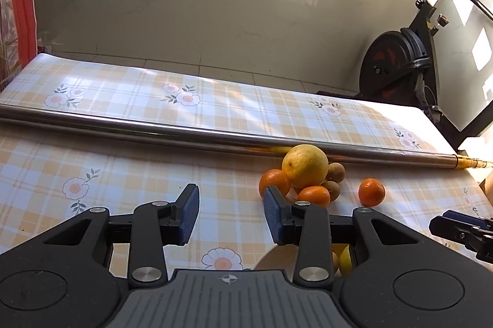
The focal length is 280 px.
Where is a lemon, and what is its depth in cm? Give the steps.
Position in the image: (305, 162)
Opposite edges: (301, 145), (308, 186)
Apparent size = sqrt((308 - 301)^2 + (186 - 145)^2) = 42 px
Physical size ≈ 5.0 cm
Depth = focal length * physical size / apparent size = 280 * 5.0 / 42 = 33.3 cm
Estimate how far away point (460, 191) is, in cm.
40.0
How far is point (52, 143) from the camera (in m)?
0.32
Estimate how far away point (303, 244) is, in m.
0.07
